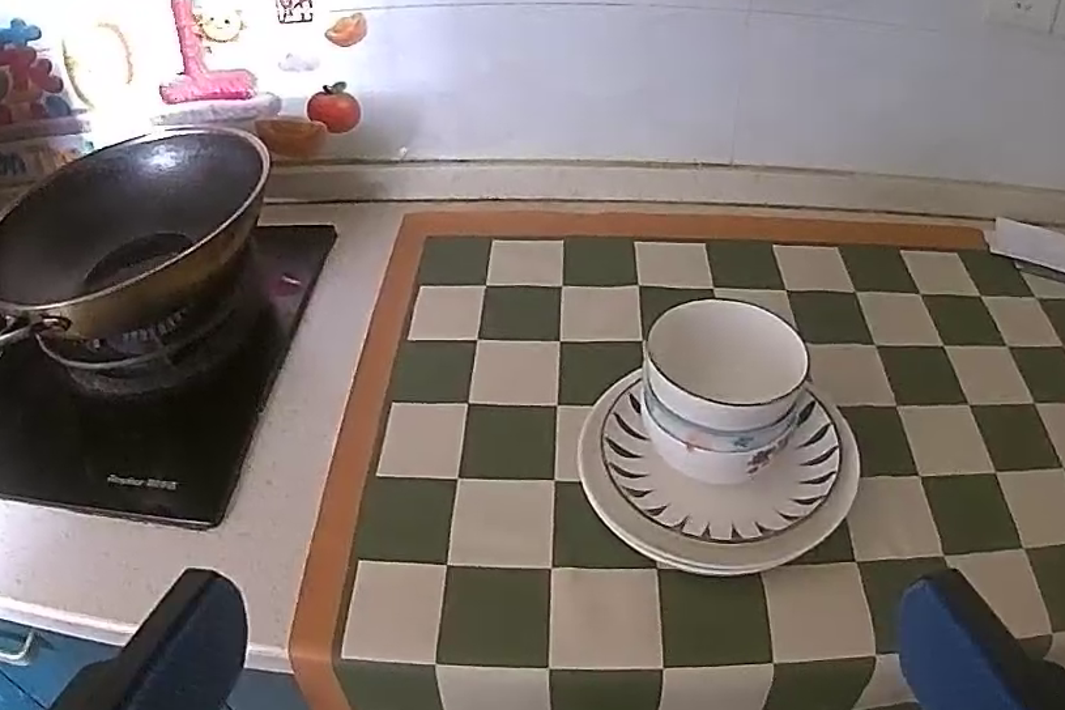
Q1. How far is the wok at pixel <137, 228> to the white bowl at pixel <725, 364>?
A1. around 59.4 cm

Q2. In this image, is the white bowl at pixel <725, 364> narrower than 5 cm? (Y/N)
A2. N

Q3. Camera distance of the white bowl at pixel <725, 364>?
A3. around 54.1 cm

Q4. Camera distance of the leaf-patterned plate?
A4. around 54.7 cm

